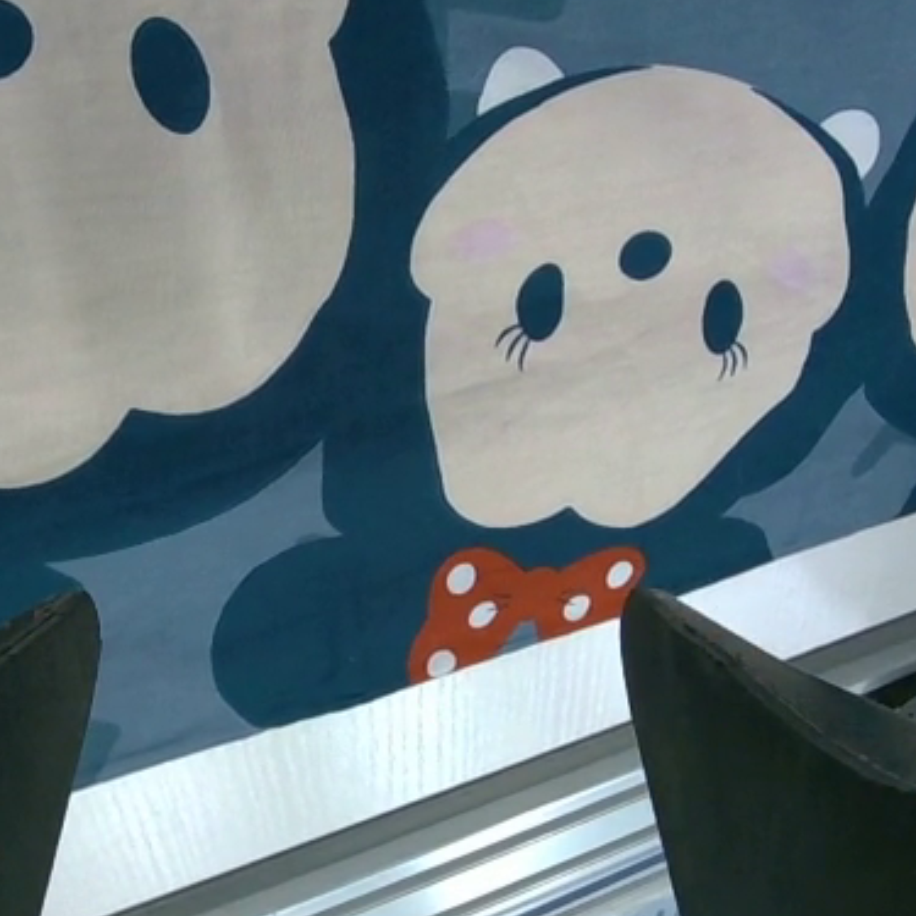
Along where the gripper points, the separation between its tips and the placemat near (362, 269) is 93 mm.
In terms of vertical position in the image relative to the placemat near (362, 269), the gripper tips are further down.
